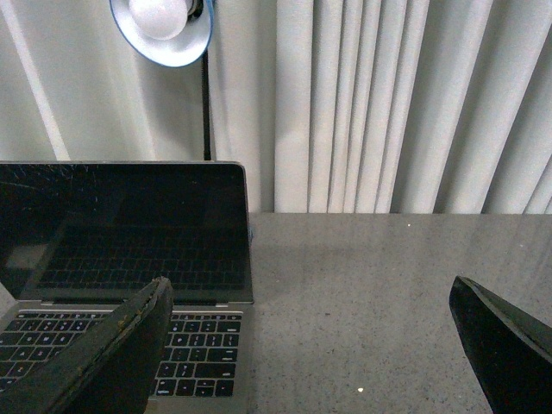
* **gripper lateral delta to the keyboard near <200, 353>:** left by 9.2 centimeters
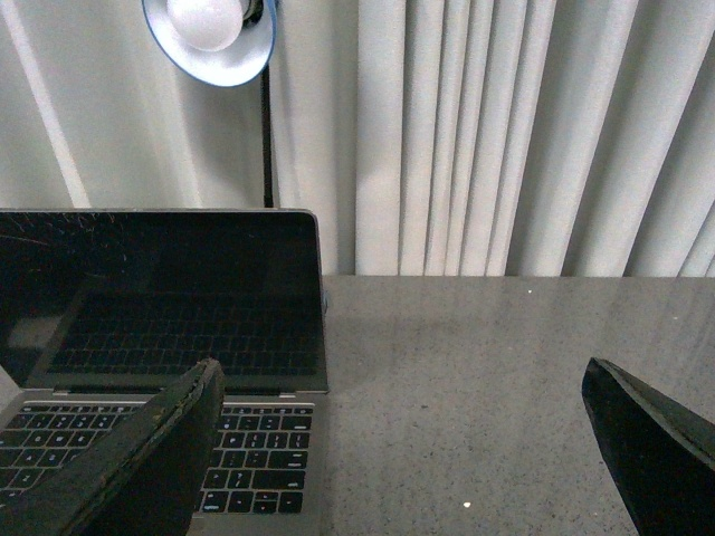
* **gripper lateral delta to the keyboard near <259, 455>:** left by 9.2 centimeters
